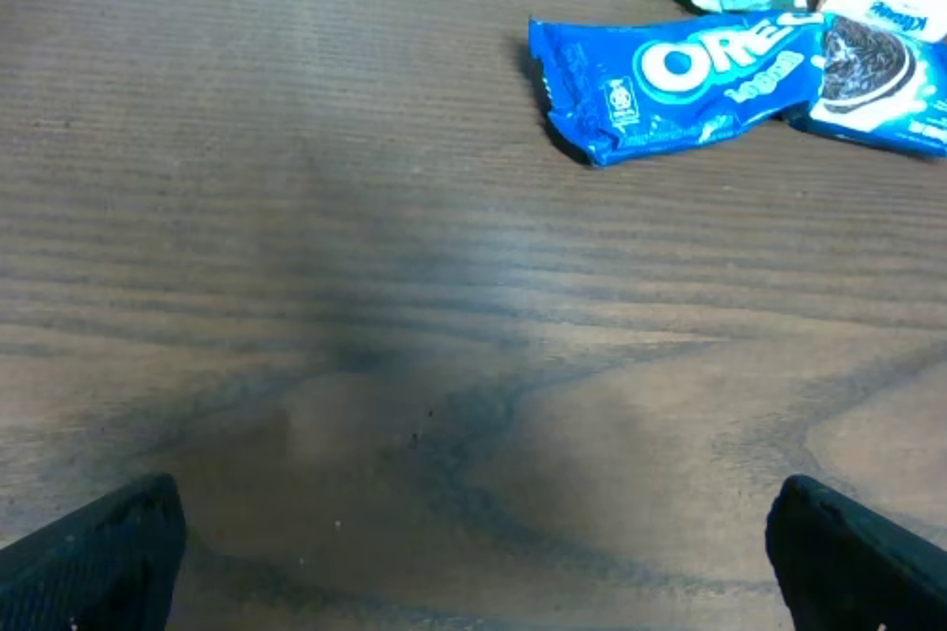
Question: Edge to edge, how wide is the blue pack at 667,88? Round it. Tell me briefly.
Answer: Probably around 2 in.

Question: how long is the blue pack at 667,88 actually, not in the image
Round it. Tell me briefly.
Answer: It's 4 in long.

